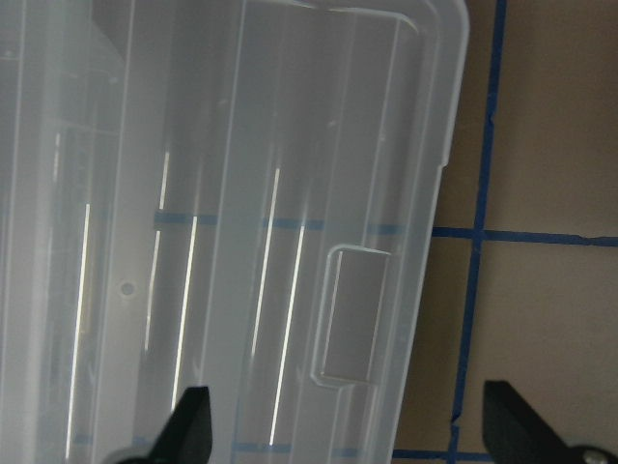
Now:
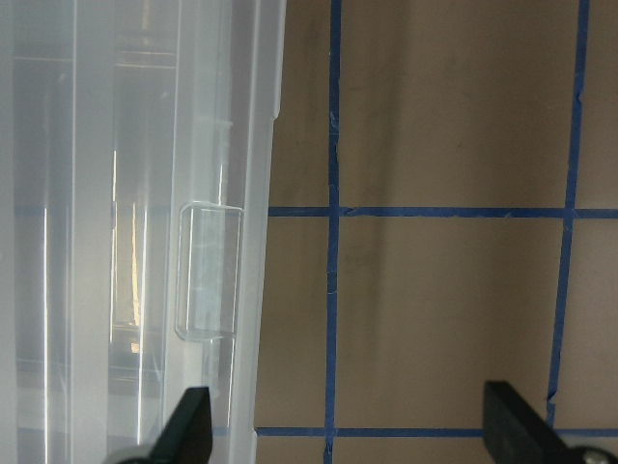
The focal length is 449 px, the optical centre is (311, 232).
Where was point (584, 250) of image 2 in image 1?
[492, 273]
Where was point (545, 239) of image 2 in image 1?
[452, 259]
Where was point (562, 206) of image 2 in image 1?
[471, 227]
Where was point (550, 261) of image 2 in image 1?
[458, 282]
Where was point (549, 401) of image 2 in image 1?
[453, 423]
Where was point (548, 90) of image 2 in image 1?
[461, 109]
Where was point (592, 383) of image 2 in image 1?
hidden
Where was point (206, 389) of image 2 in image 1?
on the gripper
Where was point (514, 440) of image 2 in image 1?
on the gripper
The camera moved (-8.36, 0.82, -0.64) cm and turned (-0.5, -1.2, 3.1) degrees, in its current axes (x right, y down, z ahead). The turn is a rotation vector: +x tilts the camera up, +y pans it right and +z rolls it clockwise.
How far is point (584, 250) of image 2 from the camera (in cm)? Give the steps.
Match in image 1: (492, 273)
Lens distortion: small
Without the rotation = (492, 273) rotated by (0.5, 1.2, -3.1) degrees = (505, 259)
Parallax in x = 505 − 584 = -79 px
Pixels from centre = 505 − 311 = 194 px
Depth = (focal length × move right − pixels from centre × move ahead) ÷ parallax = (449 × (-8.36) − 194 × (-0.64)) ÷ (-79) = (-3753.64 − (-124.16)) ÷ (-79) = -3629.48 ÷ (-79) = 45.9 cm
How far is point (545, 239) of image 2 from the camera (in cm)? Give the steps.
Match in image 1: (452, 259)
Lens distortion: small
Without the rotation = (452, 259) rotated by (0.5, 1.2, -3.1) degrees = (463, 247)
Parallax in x = 463 − 545 = -82 px
Pixels from centre = 463 − 311 = 152 px
Depth = (focal length × move right − pixels from centre × move ahead) ÷ parallax = (449 × (-8.36) − 152 × (-0.64)) ÷ (-82) = (-3753.64 − (-97.28)) ÷ (-82) = -3656.36 ÷ (-82) = 44.6 cm
